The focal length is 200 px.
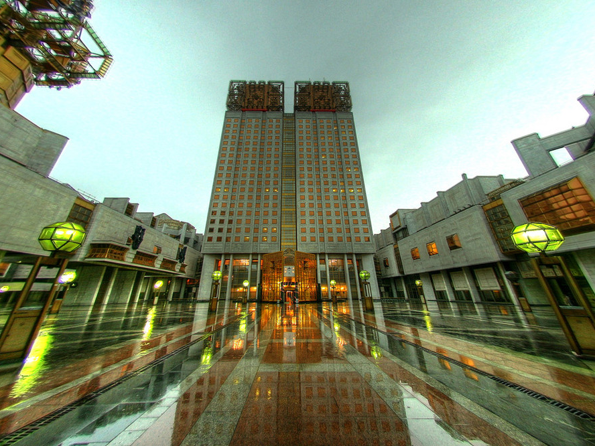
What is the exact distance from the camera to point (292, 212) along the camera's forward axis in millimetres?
49697

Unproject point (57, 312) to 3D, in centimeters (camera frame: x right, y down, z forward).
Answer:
(-2347, 870, 1881)

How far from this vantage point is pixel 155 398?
11.8 feet

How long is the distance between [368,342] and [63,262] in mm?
12531

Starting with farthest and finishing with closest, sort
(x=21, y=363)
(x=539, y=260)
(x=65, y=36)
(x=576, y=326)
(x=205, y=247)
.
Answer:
(x=205, y=247), (x=65, y=36), (x=539, y=260), (x=576, y=326), (x=21, y=363)

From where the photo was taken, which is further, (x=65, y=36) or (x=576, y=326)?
(x=65, y=36)

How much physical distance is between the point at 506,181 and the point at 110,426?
5059 cm

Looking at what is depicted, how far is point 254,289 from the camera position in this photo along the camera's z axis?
139 ft

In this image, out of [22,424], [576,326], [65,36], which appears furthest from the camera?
[65,36]

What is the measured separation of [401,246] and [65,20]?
2447 inches

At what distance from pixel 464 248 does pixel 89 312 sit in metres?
45.7

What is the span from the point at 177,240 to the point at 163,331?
38883 mm

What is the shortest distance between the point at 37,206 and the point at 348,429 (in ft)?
114

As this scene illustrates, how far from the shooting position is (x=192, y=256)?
168ft

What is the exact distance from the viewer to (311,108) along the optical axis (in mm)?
63966

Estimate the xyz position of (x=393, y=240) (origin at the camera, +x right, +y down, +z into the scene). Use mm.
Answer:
(23259, 4107, 50993)

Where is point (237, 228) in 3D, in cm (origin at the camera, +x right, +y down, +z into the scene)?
(-1404, 108, 4613)

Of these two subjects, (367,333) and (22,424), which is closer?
(22,424)

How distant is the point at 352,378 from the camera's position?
4.57m

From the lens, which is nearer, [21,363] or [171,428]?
[171,428]

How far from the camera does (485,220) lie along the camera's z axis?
1080 inches

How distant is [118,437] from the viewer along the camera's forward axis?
2.52 meters

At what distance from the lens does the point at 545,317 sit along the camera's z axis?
47.4ft
